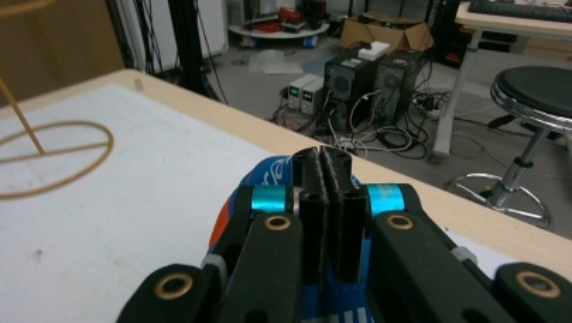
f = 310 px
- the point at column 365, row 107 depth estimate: 64.8 inches
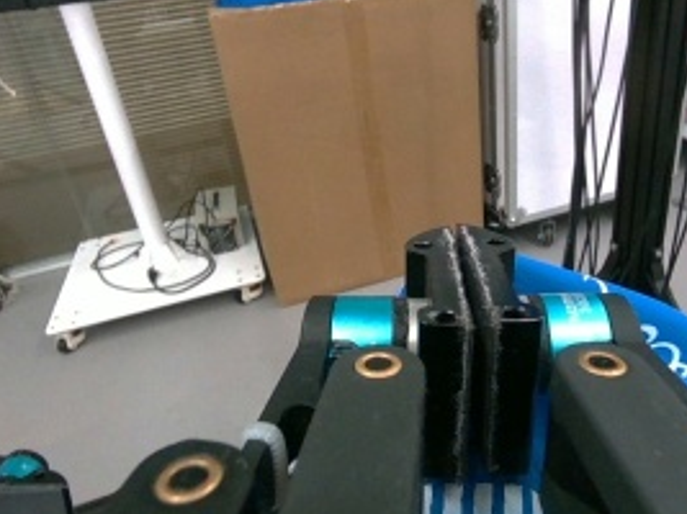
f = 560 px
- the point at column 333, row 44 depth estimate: 59.2 inches
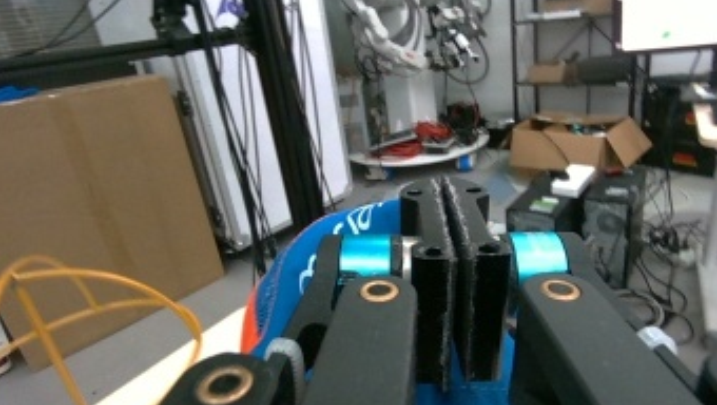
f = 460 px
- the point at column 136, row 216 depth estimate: 69.9 inches
